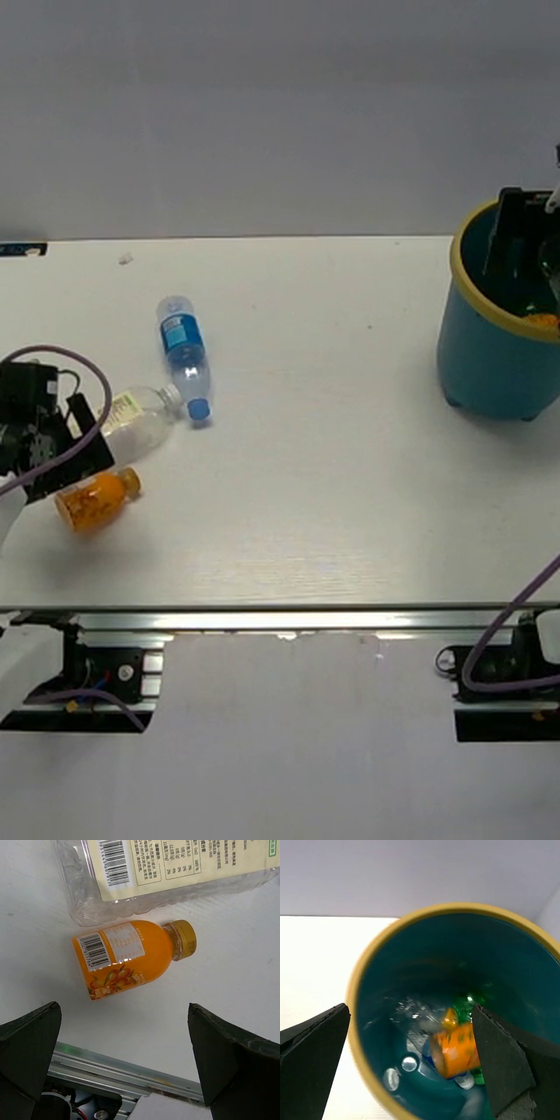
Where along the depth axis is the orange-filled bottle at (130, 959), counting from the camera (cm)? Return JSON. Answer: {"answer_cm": 19.4}
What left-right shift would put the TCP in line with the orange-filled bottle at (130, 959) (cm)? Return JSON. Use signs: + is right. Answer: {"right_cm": 0.4}
